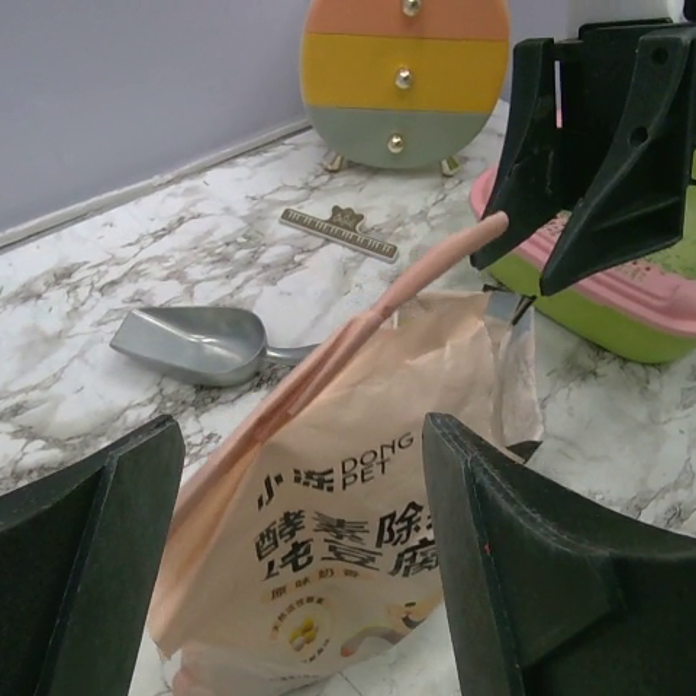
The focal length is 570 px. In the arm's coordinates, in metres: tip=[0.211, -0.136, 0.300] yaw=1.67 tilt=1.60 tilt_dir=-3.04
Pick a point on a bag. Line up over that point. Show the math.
Bag: at (299, 572)
Where the gripper would land: (305, 598)
Offset right in the picture: about -0.003 m
Offset up in the picture: about 0.004 m
Picture right, in the arm's axes = (cos(yaw), sin(yaw)) = (cos(1.67), sin(1.67)) = (-0.099, 0.995)
Picture up, in the arm's axes = (-sin(yaw), cos(yaw)) = (-0.995, -0.099)
Move = offset right * picture right + offset up * picture up = -0.003 * (-0.099, 0.995) + 0.004 * (-0.995, -0.099) = (-0.004, -0.003) m
New position = tip + move = (0.211, -0.136) + (-0.004, -0.003) = (0.207, -0.139) m
Distance to move = sqrt((-0.004)^2 + (-0.003)^2) = 0.005 m
Lined up to begin with (within 0.02 m)? 0.005 < 0.02, so yes
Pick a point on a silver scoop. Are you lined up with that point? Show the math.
Silver scoop: at (209, 347)
Where the gripper would land: (305, 598)
Offset right in the picture: about -0.096 m
Offset up in the picture: about 0.275 m
Picture right, in the arm's axes = (cos(yaw), sin(yaw)) = (cos(1.67), sin(1.67)) = (-0.099, 0.995)
Picture up, in the arm's axes = (-sin(yaw), cos(yaw)) = (-0.995, -0.099)
Move = offset right * picture right + offset up * picture up = -0.096 * (-0.099, 0.995) + 0.275 * (-0.995, -0.099) = (-0.264, -0.123) m
New position = tip + move = (0.211, -0.136) + (-0.264, -0.123) = (-0.053, -0.259) m
Distance to move = sqrt((-0.264)^2 + (-0.123)^2) = 0.291 m
Lined up (within 0.02 m)? 0.291 >= 0.02, so no
